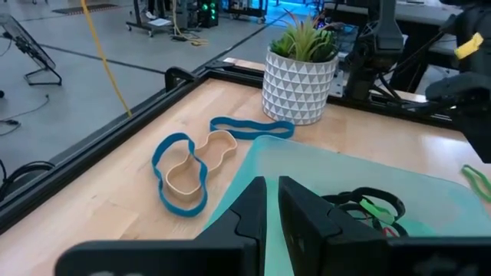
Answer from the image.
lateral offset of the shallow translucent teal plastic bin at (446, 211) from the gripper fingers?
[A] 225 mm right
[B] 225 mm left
[A] 225 mm right
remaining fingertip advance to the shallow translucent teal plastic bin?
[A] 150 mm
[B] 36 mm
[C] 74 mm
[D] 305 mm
[A] 150 mm
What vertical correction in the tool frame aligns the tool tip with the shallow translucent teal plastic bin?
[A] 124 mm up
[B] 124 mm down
[B] 124 mm down
